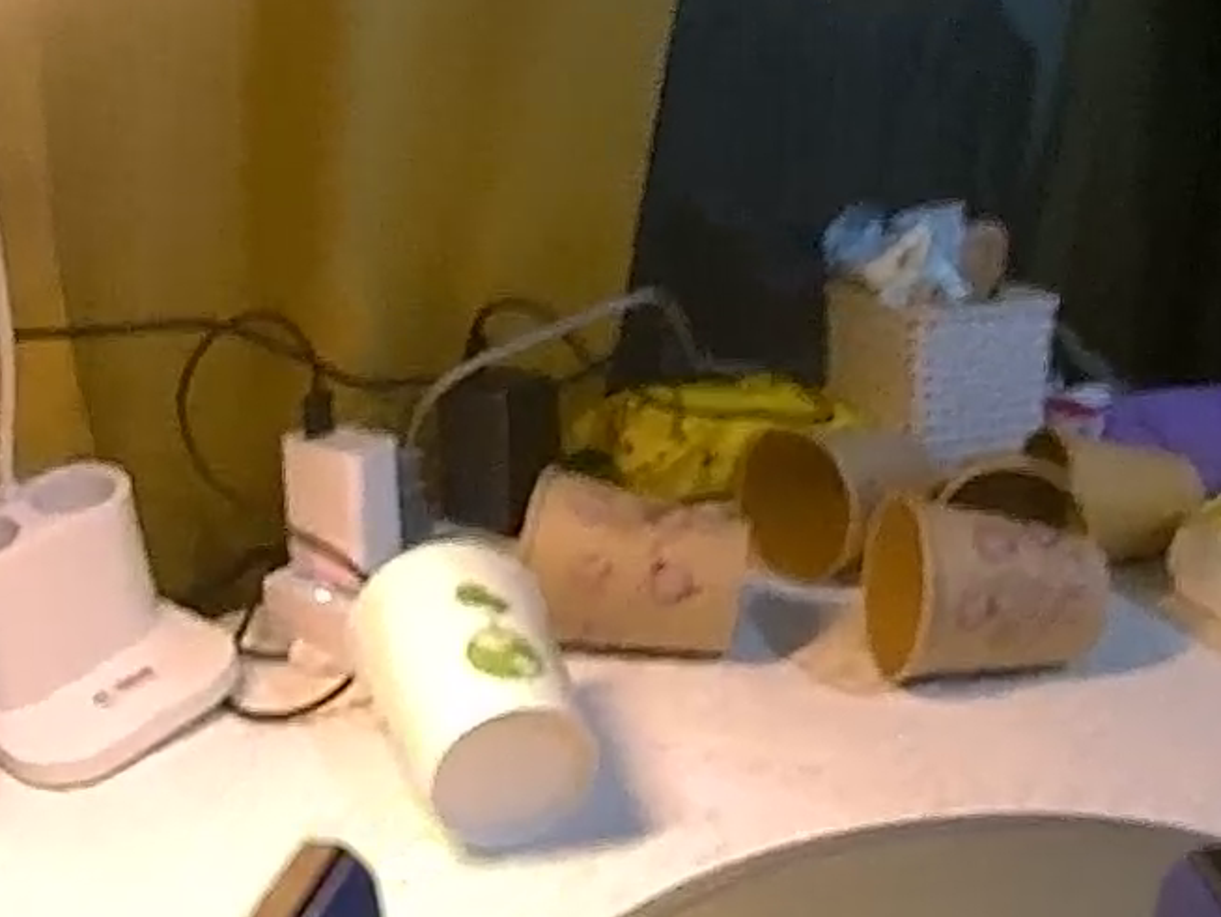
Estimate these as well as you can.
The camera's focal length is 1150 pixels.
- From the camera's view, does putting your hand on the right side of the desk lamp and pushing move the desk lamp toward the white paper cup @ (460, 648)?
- no
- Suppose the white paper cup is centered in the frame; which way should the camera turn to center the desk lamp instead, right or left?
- left
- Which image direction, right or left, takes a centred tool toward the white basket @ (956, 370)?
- right
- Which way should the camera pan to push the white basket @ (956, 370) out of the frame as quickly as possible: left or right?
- left
